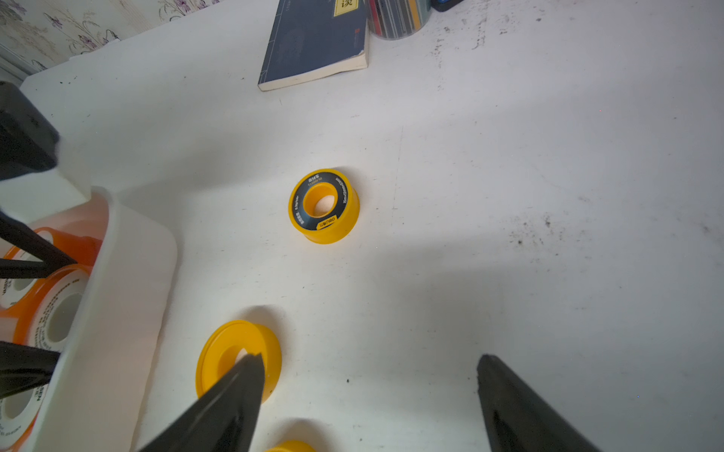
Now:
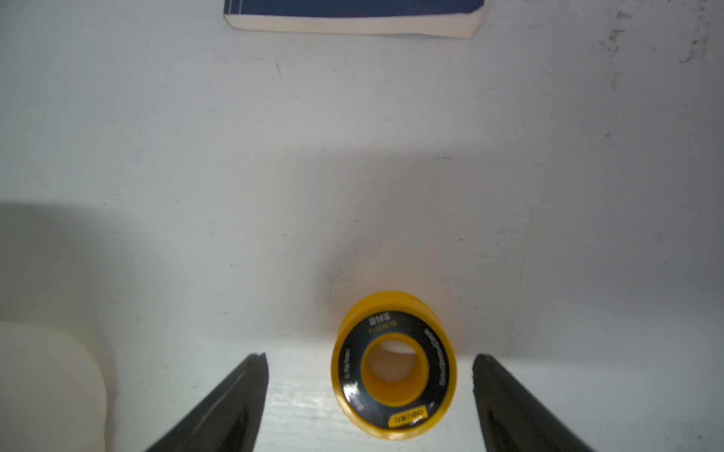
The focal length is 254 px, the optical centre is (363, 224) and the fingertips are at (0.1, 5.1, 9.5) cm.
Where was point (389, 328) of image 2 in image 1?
[318, 181]
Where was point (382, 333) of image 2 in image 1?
[314, 184]
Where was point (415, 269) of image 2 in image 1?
[342, 167]
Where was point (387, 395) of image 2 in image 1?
[317, 214]
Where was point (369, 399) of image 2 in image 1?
[307, 216]
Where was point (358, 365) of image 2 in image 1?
[302, 202]
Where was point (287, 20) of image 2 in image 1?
[284, 80]
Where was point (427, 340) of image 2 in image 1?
[337, 183]
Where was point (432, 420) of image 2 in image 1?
[339, 220]
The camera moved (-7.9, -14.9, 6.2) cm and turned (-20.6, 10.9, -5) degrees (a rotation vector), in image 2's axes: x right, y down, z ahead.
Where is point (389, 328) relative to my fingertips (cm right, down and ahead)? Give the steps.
Same point in image 1: (318, 181)
Lens distortion: small
Without the rotation = (318, 181) rotated by (20.6, -10.9, 5) degrees = (264, 63)
Disparity in y = 63 - 328 = -265 px
Pixels from centre = 63 - 224 = -161 px
Depth = (focal length * move down - pixels from centre * move ahead) / disparity = (254 * (-14.9) - (-161) * 6.2) / (-265) = (-3784.6 - (-998.2)) / (-265) = -2786.4 / (-265) = 10.5 cm
Right of the camera ~ 1.1 cm
Down from the camera ~ 4.0 cm
From the fingertips = (right, down, depth) - fingertips = (1.1, 4.0, 10.5) - (0.1, 5.1, 9.5) = (1.0, -1.1, 1.0) cm
Between the fingers? maybe
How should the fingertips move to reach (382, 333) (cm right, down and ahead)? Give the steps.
Same point in image 1: (314, 184)
Lens distortion: small
Without the rotation = (314, 184) rotated by (20.6, -10.9, 5) degrees = (259, 66)
Disparity in y = 66 - 333 = -267 px
Pixels from centre = 66 - 224 = -158 px
Depth = (focal length * move down - pixels from centre * move ahead) / disparity = (254 * (-14.9) - (-158) * 6.2) / (-267) = (-3784.6 - (-979.6)) / (-267) = -2805 / (-267) = 10.5 cm
Right of the camera ~ 0.8 cm
Down from the camera ~ 4.2 cm
From the fingertips = (right, down, depth) - fingertips = (0.8, 4.2, 10.5) - (0.1, 5.1, 9.5) = (0.7, -0.9, 1.0) cm
Between the fingers? maybe
